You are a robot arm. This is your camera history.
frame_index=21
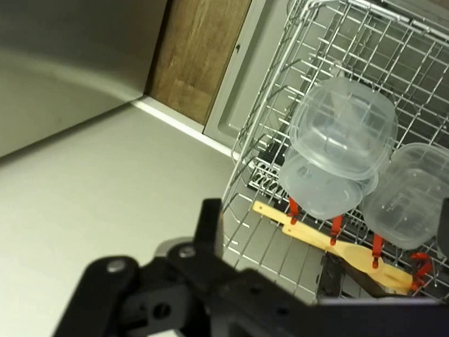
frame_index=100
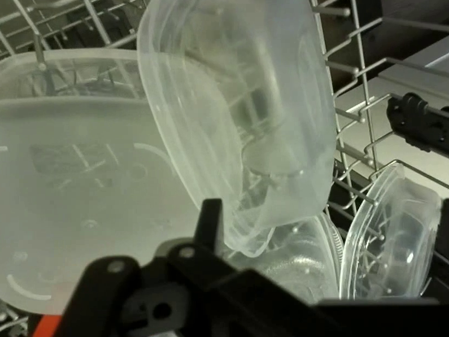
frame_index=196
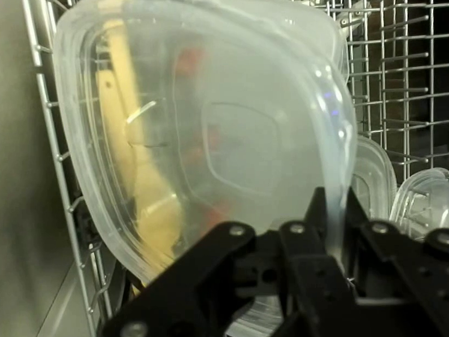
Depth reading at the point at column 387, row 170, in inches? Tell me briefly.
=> Maybe 19 in.
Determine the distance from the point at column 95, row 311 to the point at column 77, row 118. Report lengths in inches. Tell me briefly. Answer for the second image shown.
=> It's about 5 in.
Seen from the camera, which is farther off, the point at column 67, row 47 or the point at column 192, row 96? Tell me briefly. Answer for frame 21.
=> The point at column 192, row 96 is farther.
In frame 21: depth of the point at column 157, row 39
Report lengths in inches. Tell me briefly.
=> Close to 55 in.
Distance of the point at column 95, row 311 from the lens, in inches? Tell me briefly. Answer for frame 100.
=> It's roughly 4 in from the lens.
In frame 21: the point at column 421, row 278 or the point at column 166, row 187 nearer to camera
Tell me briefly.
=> It's the point at column 421, row 278.
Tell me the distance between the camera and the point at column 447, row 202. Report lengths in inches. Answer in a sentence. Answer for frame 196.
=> The camera is 19 in from the point at column 447, row 202.
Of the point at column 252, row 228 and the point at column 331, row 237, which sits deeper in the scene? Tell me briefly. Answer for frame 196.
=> The point at column 331, row 237 is further away.
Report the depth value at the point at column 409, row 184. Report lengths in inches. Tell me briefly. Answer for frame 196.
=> Roughly 19 in from the viewpoint.
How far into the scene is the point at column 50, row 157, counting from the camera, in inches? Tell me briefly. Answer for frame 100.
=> 8 in.
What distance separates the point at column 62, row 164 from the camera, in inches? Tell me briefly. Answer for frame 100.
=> Maybe 8 in.
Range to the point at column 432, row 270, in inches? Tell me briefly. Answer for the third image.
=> 4 in, roughly.
